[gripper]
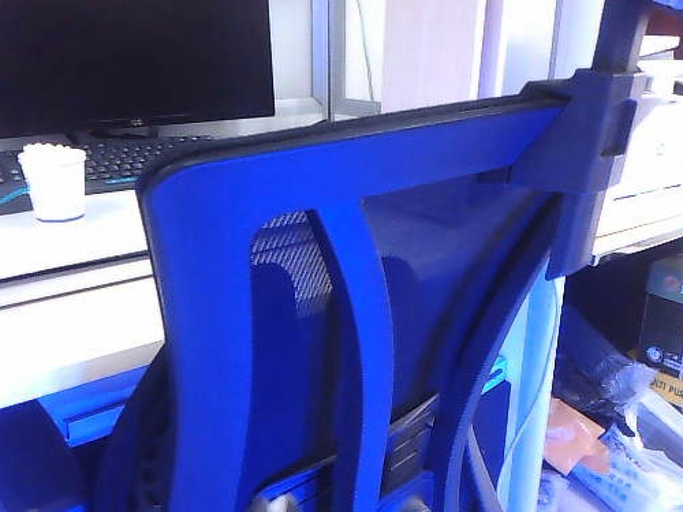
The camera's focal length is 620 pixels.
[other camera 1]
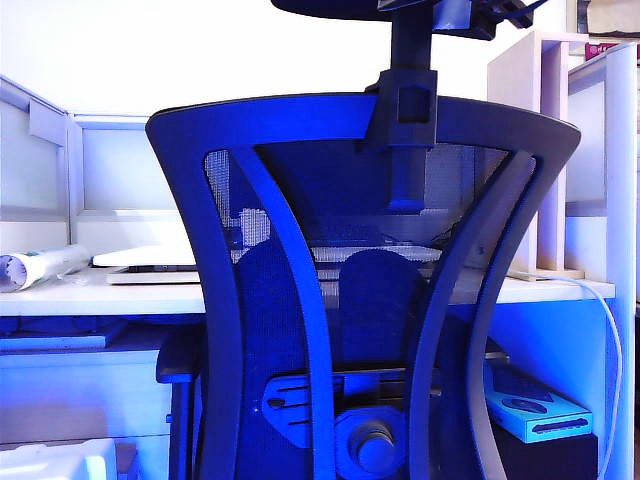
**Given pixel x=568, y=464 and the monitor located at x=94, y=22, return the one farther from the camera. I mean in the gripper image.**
Pixel x=568, y=464.

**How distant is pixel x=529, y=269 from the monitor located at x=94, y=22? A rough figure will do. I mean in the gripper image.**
849 millimetres.

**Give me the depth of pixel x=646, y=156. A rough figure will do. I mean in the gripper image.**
1038 millimetres.

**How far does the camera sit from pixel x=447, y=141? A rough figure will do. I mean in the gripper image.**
340 millimetres.

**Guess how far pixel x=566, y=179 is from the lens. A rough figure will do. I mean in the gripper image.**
388 millimetres.

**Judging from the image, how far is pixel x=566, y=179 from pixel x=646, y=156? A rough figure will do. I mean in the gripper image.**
755 millimetres.

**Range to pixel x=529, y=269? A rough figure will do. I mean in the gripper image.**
522 millimetres.

